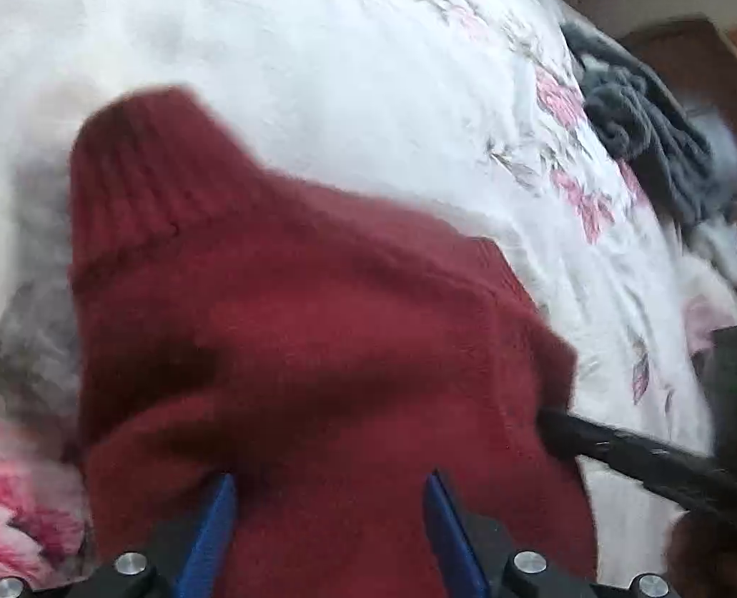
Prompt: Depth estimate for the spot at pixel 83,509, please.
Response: 9.9 centimeters

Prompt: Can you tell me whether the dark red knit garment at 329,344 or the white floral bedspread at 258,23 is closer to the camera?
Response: The dark red knit garment

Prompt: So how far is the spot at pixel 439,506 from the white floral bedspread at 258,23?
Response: 29.4 centimeters

